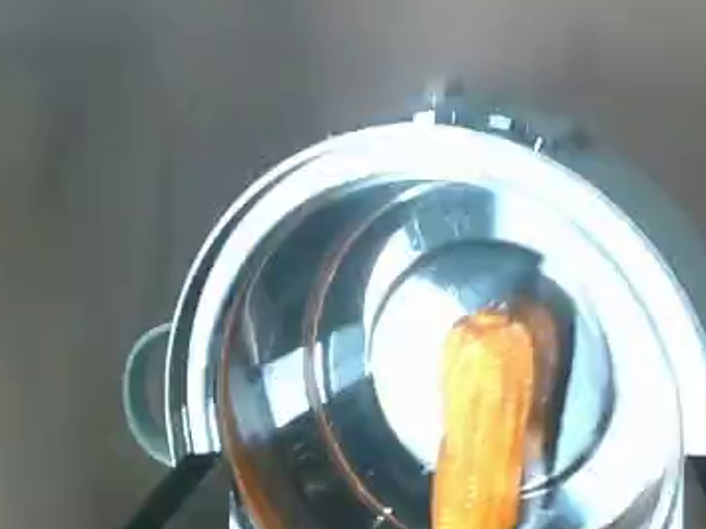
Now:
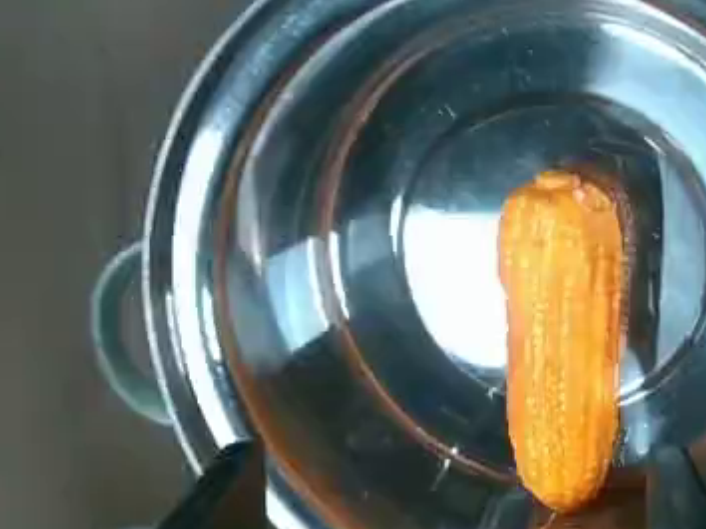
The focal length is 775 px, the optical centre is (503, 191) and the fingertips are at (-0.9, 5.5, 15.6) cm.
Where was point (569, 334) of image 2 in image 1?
[482, 440]
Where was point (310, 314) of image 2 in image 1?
[293, 386]
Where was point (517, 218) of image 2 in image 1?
[455, 345]
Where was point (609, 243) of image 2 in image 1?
[522, 374]
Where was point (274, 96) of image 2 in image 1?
[277, 238]
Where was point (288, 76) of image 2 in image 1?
[289, 225]
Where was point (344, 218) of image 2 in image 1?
[327, 321]
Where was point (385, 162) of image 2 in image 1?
[364, 280]
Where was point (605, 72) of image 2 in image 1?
[542, 237]
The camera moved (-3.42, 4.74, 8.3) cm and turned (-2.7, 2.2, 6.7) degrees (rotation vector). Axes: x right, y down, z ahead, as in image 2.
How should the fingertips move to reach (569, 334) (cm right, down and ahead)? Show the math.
In image 1: (482, 440)
Lens distortion: small
Corrected for the turn = (482, 440) rotated by (2.7, -2.2, -6.7) degrees = (479, 403)
Parallax in x = 479 − 569 = -90 px
Pixels from centre = 479 − 503 = -24 px
Depth = (focal length × move right − pixels from centre × move ahead) ÷ parallax = (775 × (-3.42) − (-24) × 8.3) ÷ (-90) = (-2650.5 − (-199.2)) ÷ (-90) = -2451.3 ÷ (-90) = 27.2 cm
Right of the camera = (x − centre x) × depth ÷ focal length = (569 − 503) × 27.2 ÷ 775 = 2.3 cm
Down from the camera = (y − centre y) × depth ÷ focal length = (334 − 191) × 27.2 ÷ 775 = 5.0 cm
From the fingertips = (right, down, depth) − fingertips = (2.3, 5.0, 27.2) − (-0.9, 5.5, 15.6) = (3.2, -0.5, 11.6) cm
Between the fingers? no
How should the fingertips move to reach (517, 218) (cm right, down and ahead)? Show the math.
In image 1: (455, 345)
Lens distortion: small
Corrected for the turn = (455, 345) rotated by (2.7, -2.2, -6.7) degrees = (442, 314)
Parallax in y = 314 − 218 = 96 px
Pixels from centre = 314 − 191 = 123 px
Depth = (focal length × move down − pixels from centre × move ahead) ÷ parallax = (775 × 4.74 − 123 × 8.3) ÷ 96 = (3673.5 − 1020.9) ÷ 96 = 2652.6 ÷ 96 = 27.6 cm
Right of the camera = (x − centre x) × depth ÷ focal length = (517 − 503) × 27.6 ÷ 775 = 0.5 cm
Down from the camera = (y − centre y) × depth ÷ focal length = (218 − 191) × 27.6 ÷ 775 = 1.0 cm
From the fingertips = (right, down, depth) − fingertips = (0.5, 1.0, 27.6) − (-0.9, 5.5, 15.6) = (1.4, -4.5, 12.0) cm
Between the fingers? no
